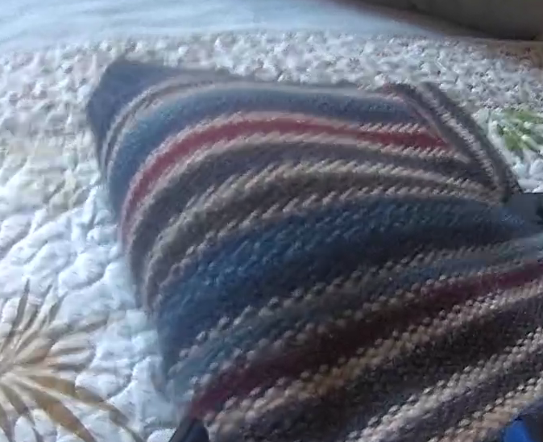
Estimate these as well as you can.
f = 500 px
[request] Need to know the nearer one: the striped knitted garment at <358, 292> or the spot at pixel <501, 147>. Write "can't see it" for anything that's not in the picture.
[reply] The striped knitted garment at <358, 292> sits closer.
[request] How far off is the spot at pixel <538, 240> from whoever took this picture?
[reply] The spot at pixel <538, 240> sits about 22.2 centimetres away.
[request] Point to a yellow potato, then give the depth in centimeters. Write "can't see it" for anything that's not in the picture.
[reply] can't see it
